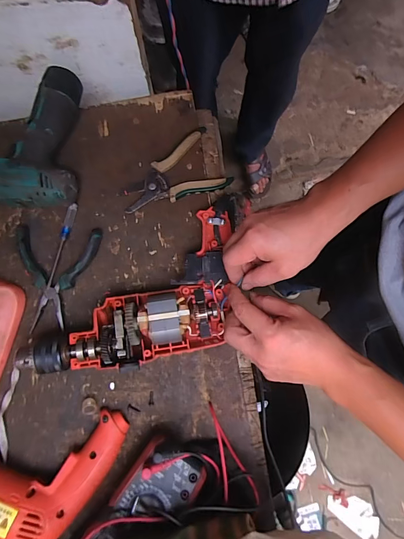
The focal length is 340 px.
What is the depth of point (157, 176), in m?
0.474
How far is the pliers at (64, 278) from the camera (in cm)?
45.3
